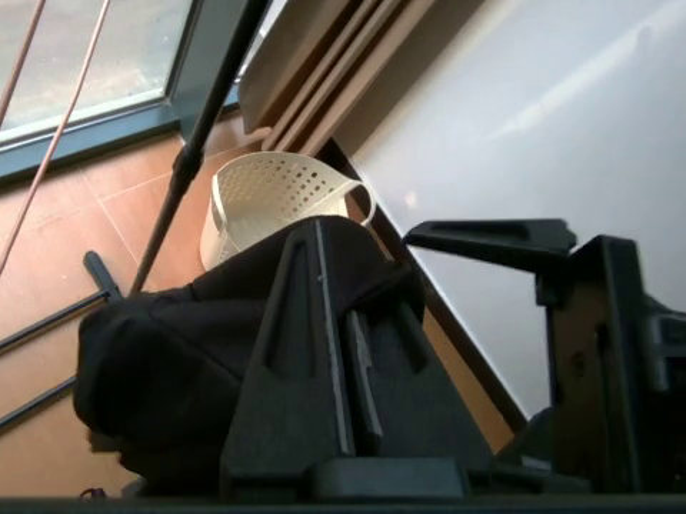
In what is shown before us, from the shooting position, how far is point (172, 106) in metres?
1.426

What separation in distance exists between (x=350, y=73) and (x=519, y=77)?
41.5cm

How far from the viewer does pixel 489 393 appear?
1567 mm

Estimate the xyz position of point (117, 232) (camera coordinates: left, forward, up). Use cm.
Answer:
(62.9, 124.3, 7.1)

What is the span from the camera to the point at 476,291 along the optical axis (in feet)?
4.828

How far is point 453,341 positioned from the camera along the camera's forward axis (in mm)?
1580

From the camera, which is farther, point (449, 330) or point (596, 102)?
point (449, 330)

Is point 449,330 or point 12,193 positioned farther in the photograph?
point 449,330

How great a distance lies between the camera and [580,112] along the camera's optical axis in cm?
108.1

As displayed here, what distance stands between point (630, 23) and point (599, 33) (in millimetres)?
53

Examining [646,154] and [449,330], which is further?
[449,330]

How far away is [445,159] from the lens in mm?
1349

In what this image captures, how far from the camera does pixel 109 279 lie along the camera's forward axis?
117.1 centimetres

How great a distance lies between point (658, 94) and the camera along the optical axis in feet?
3.228

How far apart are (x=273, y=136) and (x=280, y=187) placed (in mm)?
240

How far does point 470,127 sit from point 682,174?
46.1 centimetres

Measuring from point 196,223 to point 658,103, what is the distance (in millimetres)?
1155

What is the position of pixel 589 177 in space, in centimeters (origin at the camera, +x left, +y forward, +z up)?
(-55.6, 112.5, 18.1)

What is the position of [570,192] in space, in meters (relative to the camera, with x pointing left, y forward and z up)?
(-0.534, 1.166, 0.155)

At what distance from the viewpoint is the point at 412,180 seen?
1.457 meters

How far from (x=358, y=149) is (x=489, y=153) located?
44.5 cm
